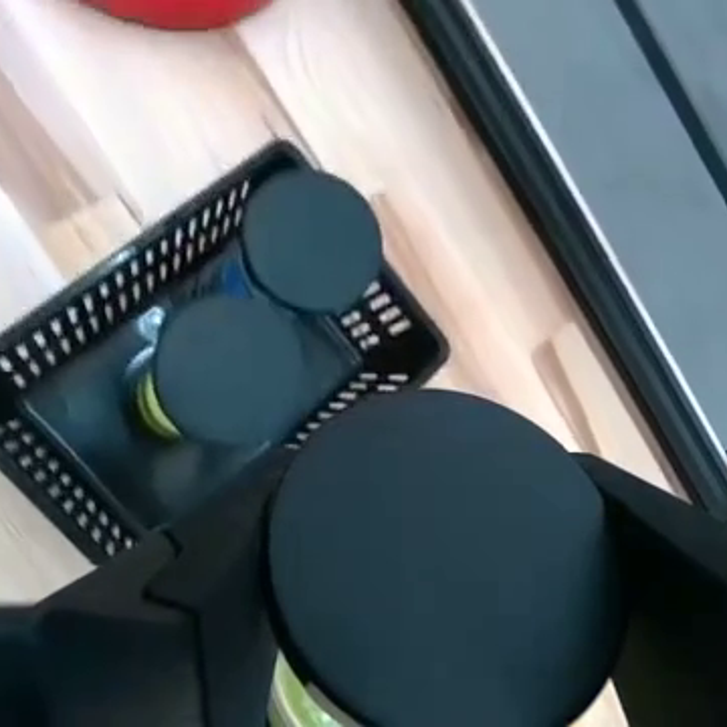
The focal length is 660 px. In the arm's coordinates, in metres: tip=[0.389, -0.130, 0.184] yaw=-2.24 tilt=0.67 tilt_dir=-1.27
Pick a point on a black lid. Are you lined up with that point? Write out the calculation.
Black lid: at (443, 530)
Where the gripper would land if lowered straight down: (433, 478)
Offset right in the image ≈ -0.013 m
Offset up in the image ≈ -0.006 m
Image right, in the arm's axes = (cos(yaw), sin(yaw)) = (cos(-2.24), sin(-2.24)) = (-0.620, -0.784)
Image up, in the arm's axes = (-sin(yaw), cos(yaw)) = (0.784, -0.620)
Move = offset right × image right + offset up × image up = -0.013 × (-0.620, -0.784) + (-0.006) × (0.784, -0.620) = (0.003, 0.014) m
Target = tip + move = (0.389, -0.130) + (0.003, 0.014) = (0.392, -0.116) m
Distance to move = √(0.003² + 0.014²) = 0.014 m
Lined up (within 0.02 m)? 0.014 < 0.02, so yes
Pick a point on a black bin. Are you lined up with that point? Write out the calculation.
Black bin: at (47, 394)
Where the gripper would land if lowered straight down: (433, 478)
Offset right in the image ≈ -0.068 m
Offset up in the image ≈ 0.034 m
Image right, in the arm's axes = (cos(yaw), sin(yaw)) = (cos(-2.24), sin(-2.24)) = (-0.620, -0.784)
Image up, in the arm's axes = (-sin(yaw), cos(yaw)) = (0.784, -0.620)
Move = offset right × image right + offset up × image up = -0.068 × (-0.620, -0.784) + 0.034 × (0.784, -0.620) = (0.069, 0.032) m
Target = tip + move = (0.389, -0.130) + (0.069, 0.032) = (0.458, -0.098) m
Distance to move = √(0.069² + 0.032²) = 0.076 m
Lined up (within 0.02 m)? 0.076 ≥ 0.02, so no
